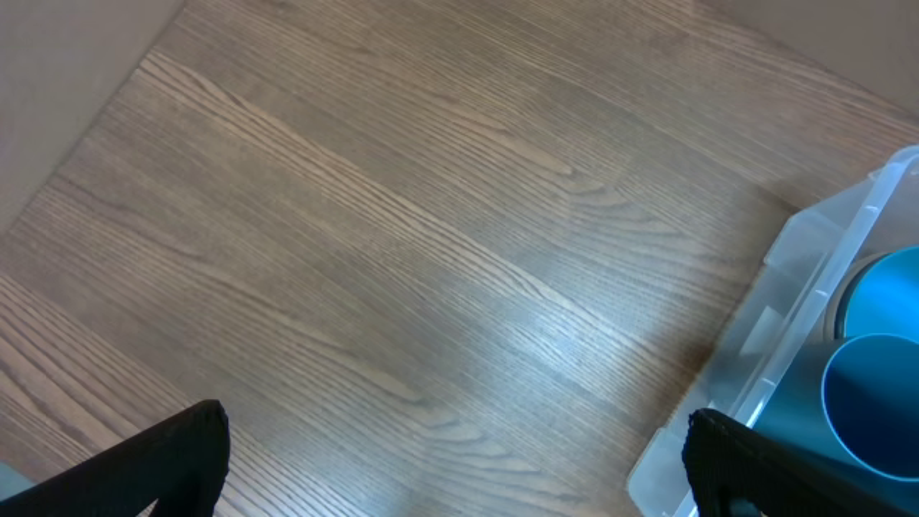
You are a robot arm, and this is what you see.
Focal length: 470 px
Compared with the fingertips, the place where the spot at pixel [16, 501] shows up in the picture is lower.
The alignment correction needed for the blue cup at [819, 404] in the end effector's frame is 23 cm right and 14 cm down.
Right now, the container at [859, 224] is 41 cm from the gripper tips.
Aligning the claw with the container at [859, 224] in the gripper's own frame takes 31 cm right and 6 cm down.
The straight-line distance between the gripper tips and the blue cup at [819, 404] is 32 cm.
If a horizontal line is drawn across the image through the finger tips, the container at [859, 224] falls above it.
